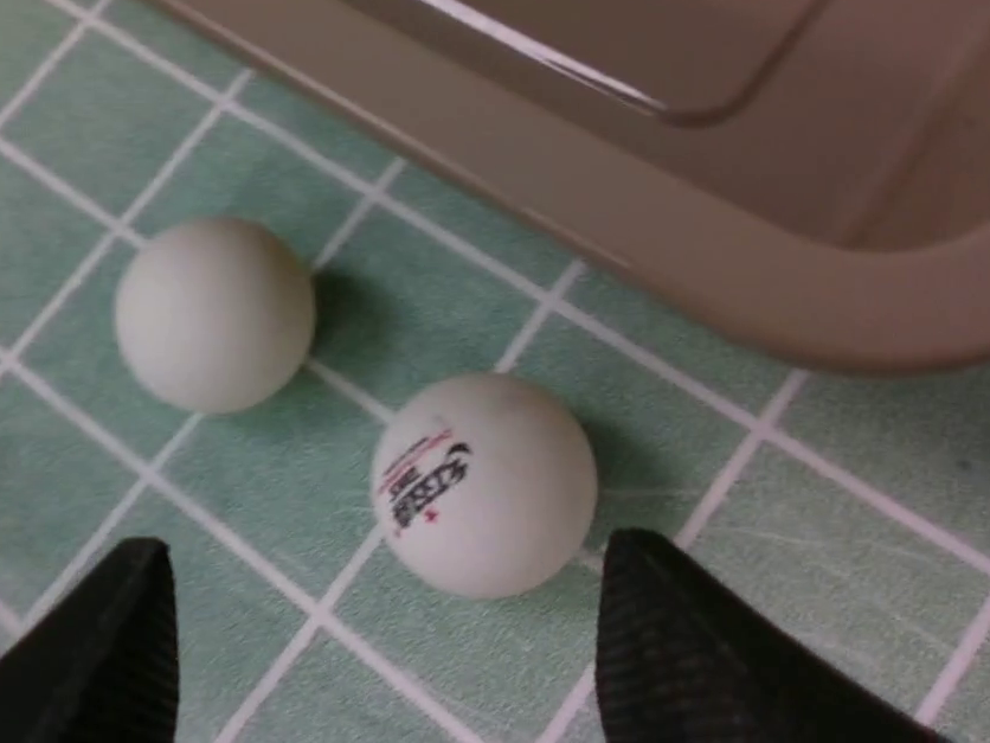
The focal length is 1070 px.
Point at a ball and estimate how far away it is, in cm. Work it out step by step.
Position in the image: (484, 474)
Endpoints: (372, 485), (597, 485)
Size in pixels = 597 - 372 = 225 px
True size ~ 3.9 cm
Distance from the camera = focal length * true size / size in pixels = 1070 * 3.9 / 225 = 18.5 cm
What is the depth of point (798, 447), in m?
0.20
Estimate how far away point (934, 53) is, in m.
0.22
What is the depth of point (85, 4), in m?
0.28
